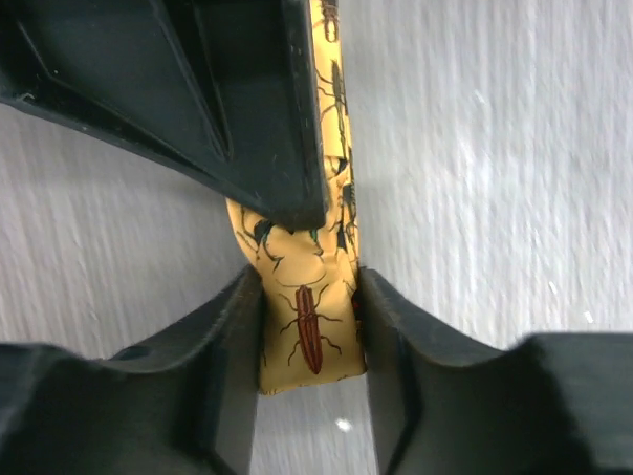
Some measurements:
Query: Say how far the tool tip is from the yellow fabric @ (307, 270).
Result: 2.9 cm.
